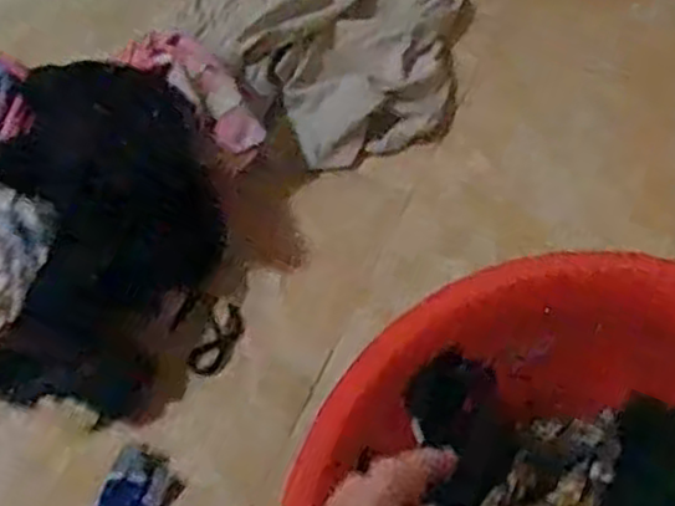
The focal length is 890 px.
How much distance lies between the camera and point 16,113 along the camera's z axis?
36.61 inches

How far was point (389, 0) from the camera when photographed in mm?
1127

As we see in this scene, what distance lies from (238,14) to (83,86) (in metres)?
0.213

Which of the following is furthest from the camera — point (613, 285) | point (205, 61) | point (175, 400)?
point (205, 61)

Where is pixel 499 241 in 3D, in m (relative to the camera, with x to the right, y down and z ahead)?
(0.180, -0.014, 0.975)

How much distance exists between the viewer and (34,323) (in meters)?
0.855

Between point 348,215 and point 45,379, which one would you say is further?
point 348,215

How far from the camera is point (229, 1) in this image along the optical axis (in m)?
1.061

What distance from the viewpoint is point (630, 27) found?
1.179 meters

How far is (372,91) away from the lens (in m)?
1.036

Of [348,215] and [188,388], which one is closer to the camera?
[188,388]

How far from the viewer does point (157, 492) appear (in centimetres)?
83.1

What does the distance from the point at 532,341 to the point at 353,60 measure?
1.498 feet

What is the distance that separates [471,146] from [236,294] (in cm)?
33.0

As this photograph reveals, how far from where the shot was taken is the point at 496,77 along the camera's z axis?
1.107m

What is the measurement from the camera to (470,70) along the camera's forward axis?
3.613 feet

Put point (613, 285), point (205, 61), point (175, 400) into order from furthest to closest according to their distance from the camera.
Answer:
point (205, 61), point (175, 400), point (613, 285)

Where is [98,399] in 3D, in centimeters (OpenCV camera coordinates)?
(-21.6, 13.2, 85.1)

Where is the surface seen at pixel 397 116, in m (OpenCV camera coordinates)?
(0.072, -0.161, 1.031)

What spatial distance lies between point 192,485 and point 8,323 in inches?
8.72

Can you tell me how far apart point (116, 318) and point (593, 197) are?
54.4 centimetres

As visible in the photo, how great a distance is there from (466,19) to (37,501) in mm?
749

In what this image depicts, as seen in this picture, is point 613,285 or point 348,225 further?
point 348,225
